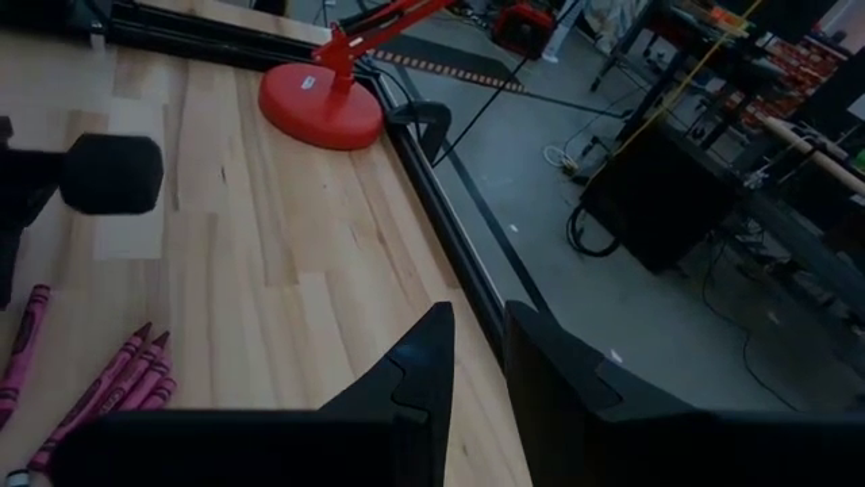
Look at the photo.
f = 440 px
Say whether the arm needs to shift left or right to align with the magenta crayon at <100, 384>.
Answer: Pretty sure it's left.
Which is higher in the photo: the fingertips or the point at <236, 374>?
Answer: The fingertips are higher in the photo.
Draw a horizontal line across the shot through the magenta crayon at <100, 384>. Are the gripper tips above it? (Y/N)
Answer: Y.
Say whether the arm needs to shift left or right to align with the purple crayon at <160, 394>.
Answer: Pretty sure it's left.
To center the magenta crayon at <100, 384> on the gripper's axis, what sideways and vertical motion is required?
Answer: The gripper should go 202mm to the left and 105mm down.
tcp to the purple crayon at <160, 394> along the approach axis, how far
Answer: Approximately 114mm.
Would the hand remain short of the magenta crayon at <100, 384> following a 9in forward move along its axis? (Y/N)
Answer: N
